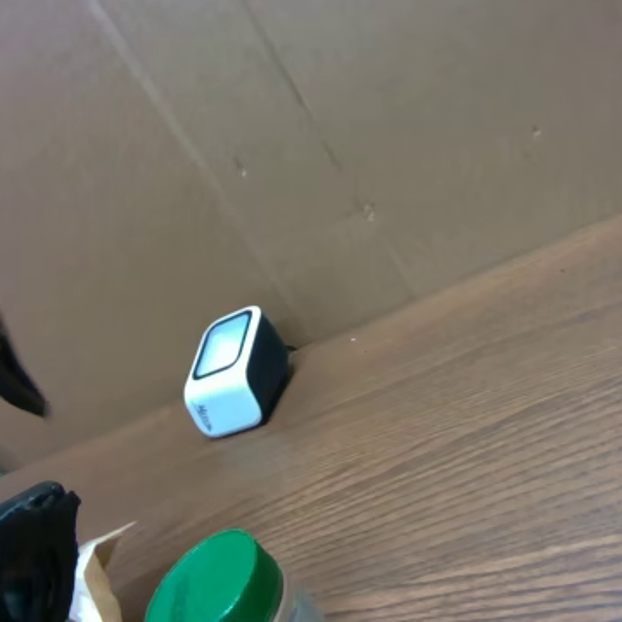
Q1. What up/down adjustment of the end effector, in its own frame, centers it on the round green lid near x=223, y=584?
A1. Down 163 millimetres.

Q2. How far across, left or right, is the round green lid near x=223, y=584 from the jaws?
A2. Left 72 millimetres.

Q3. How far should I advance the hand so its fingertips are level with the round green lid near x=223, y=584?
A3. Approx. 118 millimetres.

